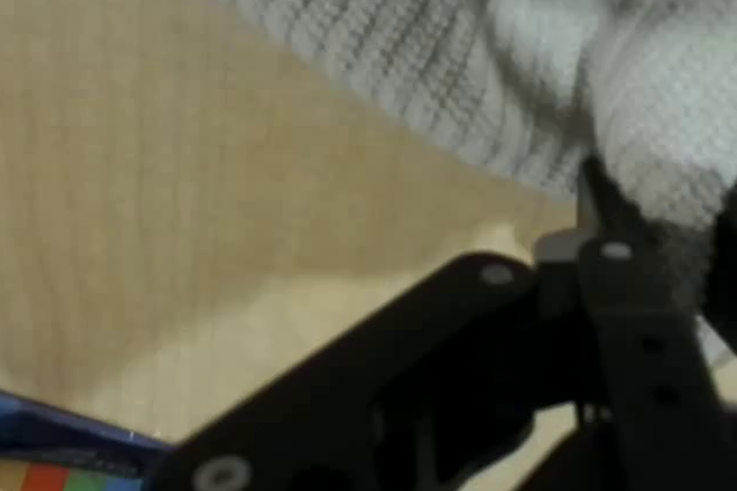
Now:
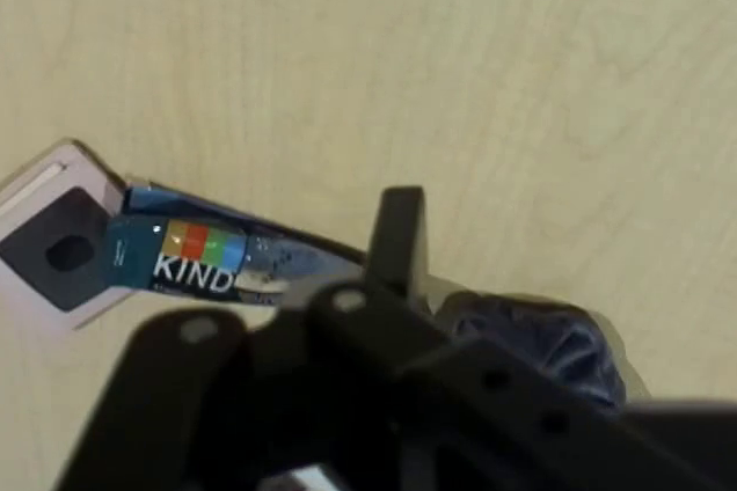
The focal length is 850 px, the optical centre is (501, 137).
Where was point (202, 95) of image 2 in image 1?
[64, 216]
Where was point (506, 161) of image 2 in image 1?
hidden
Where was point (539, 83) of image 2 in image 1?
hidden
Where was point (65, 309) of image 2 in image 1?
out of view
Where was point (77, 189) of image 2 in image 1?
out of view
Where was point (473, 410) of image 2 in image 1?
on the gripper
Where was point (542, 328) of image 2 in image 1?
out of view
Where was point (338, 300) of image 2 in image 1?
on the gripper
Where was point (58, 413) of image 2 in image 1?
out of view
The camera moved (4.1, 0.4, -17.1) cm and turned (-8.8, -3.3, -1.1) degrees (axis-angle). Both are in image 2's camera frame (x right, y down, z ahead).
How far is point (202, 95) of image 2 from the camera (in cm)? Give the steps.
In image 1: (64, 216)
Lens distortion: small
With the camera's turn undone = (64, 216) rotated by (8.8, 3.3, 1.1) degrees = (125, 77)
Disparity in x = 125 − 202 = -77 px
Pixels from centre = 125 − 501 = -376 px
Depth = (focal length × move right − pixels from centre × move ahead) / disparity = (850 × 4.1 − (-376) × (-17.1)) / (-77) = (3485 − 6429.6) / (-77) = -2944.6 / (-77) = 38.2 cm
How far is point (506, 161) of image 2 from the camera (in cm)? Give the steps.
In image 1: hidden, so can't triangulate
Estimated depth ≈ 36.6 cm
